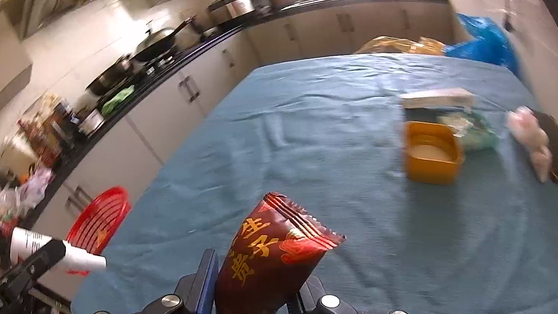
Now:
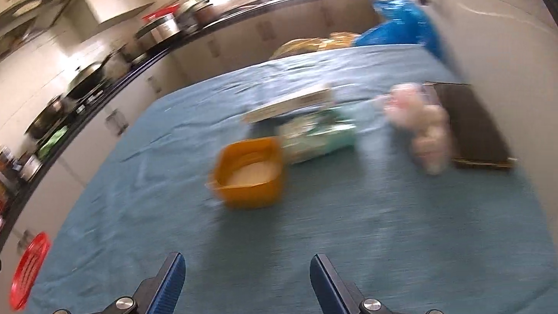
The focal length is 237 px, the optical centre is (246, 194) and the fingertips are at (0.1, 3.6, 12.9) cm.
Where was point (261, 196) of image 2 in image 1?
[446, 173]
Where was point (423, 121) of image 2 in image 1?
[538, 141]
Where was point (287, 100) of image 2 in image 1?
[442, 96]
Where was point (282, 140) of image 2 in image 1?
[451, 130]
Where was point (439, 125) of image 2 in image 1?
[547, 146]
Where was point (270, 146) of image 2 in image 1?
[443, 132]
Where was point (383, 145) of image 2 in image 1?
[511, 152]
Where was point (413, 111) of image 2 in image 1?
[532, 131]
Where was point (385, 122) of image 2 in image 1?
[508, 134]
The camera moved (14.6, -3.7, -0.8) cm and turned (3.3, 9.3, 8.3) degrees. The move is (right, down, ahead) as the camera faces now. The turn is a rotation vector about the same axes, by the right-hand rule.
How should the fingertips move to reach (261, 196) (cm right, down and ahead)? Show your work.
In image 1: (446, 173)
Lens distortion: too large to triangulate
Depth by eye ≈ 20.0 cm
Right of the camera = (x - centre x) × depth / focal length = (261 - 246) × 20.0 / 237 = 1.3 cm
Down from the camera = (y - centre y) × depth / focal length = (196 - 194) × 20.0 / 237 = 0.2 cm
From the fingertips = (right, down, depth) - fingertips = (1.3, 0.2, 20.0) - (0.1, 3.6, 12.9) = (1.2, -3.4, 7.1) cm
Is that point where the fingertips would close? no
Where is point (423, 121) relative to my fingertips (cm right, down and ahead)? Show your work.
In image 1: (538, 141)
Lens distortion: too large to triangulate
Depth by eye ≈ 16.7 cm
Right of the camera ≈ 16.4 cm
Down from the camera ≈ -6.8 cm
From the fingertips = (right, down, depth) - fingertips = (16.4, -6.8, 16.7) - (0.1, 3.6, 12.9) = (16.3, -10.4, 3.8) cm
Is that point where the fingertips would close? no
